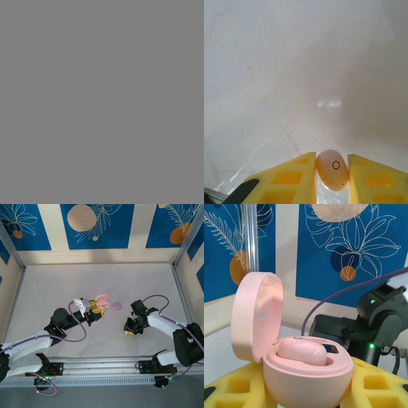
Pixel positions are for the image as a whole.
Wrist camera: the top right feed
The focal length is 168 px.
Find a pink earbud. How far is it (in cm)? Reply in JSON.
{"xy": [332, 170], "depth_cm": 8.1}
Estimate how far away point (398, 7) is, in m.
0.064
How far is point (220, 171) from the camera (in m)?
0.238
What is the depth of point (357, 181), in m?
0.064
